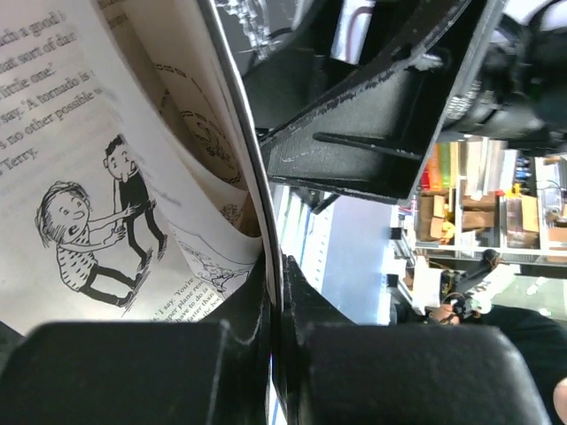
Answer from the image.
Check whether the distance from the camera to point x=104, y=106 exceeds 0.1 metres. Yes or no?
yes
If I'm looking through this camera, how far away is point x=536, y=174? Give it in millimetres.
2811 millimetres
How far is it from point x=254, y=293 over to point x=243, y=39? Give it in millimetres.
249 millimetres
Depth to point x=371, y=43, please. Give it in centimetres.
20.6 centimetres
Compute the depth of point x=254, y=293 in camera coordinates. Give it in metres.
0.097 metres
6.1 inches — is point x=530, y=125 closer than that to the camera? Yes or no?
no
